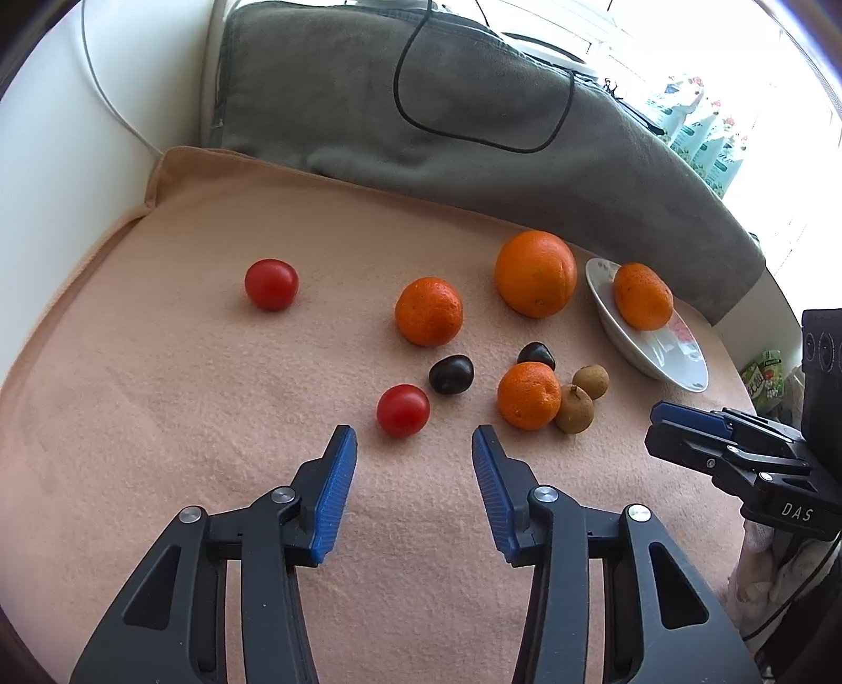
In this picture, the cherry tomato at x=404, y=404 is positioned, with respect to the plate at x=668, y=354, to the left.
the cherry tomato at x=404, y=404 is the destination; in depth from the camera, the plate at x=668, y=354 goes closer
